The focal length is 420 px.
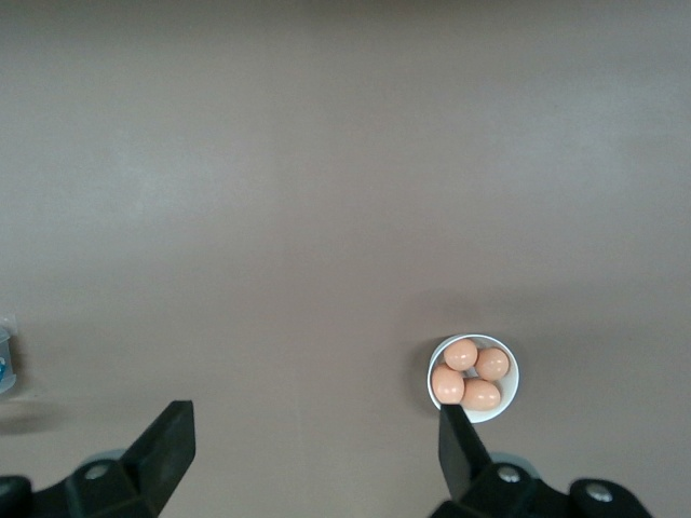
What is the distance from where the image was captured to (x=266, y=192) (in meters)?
0.551

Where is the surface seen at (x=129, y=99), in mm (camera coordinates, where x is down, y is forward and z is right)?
(-208, 536, -283)

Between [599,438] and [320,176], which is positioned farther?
[599,438]

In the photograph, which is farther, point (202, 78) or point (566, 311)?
point (566, 311)

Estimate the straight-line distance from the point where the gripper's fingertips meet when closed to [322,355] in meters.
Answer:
0.418

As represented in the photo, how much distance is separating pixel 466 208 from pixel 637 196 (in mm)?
232

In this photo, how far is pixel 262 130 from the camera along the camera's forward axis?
54.2cm

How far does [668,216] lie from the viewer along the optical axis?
56.0 cm

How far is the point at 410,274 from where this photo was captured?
565mm

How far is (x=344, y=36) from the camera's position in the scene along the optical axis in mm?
531

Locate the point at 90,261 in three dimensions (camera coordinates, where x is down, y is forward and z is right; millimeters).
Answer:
(1, 557, -347)

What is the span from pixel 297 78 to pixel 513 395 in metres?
0.500

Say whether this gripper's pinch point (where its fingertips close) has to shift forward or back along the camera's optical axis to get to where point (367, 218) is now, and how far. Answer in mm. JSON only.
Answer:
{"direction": "forward", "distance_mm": 392}

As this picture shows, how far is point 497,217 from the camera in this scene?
558 mm

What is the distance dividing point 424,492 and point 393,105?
541 millimetres

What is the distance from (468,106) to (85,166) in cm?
50.7

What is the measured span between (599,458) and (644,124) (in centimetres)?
46.7

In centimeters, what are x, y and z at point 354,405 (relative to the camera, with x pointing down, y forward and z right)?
(20.2, 58.3, 0.9)

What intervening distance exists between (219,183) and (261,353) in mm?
235

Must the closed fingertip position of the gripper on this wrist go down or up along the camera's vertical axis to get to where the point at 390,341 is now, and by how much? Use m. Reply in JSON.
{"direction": "down", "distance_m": 0.051}

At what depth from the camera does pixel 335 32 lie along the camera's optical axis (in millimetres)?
530

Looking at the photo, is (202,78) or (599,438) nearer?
(202,78)

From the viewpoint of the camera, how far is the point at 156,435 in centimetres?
12.3

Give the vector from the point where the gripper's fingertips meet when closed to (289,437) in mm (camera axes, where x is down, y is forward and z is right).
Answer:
(189, 422, -71)

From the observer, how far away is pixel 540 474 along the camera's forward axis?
595mm
